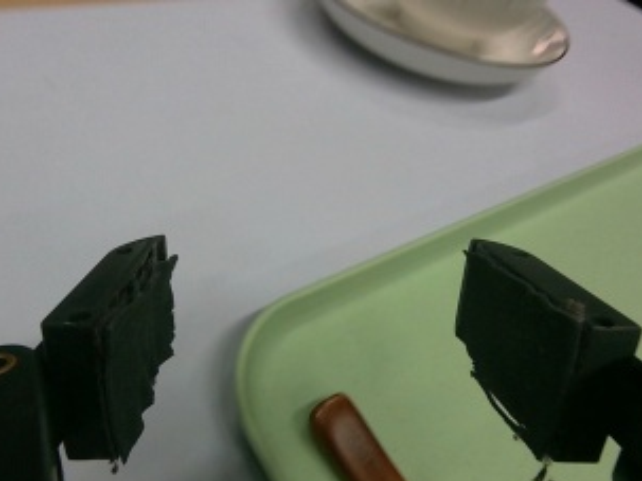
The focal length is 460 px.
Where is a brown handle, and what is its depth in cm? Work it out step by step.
Position in the image: (344, 435)
Edge pixels: (345, 473), (380, 449)
Apparent span = √((380 − 345)² + (473 − 449)²) = 42 px
Physical span ≈ 1.2 cm
Depth = focal length × physical span / apparent span = 460 × 1.2 / 42 = 13.1 cm
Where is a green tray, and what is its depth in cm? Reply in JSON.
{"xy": [621, 225], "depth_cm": 23.7}
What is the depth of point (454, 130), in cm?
26.9
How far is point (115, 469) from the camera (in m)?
0.126
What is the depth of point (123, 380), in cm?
7.4
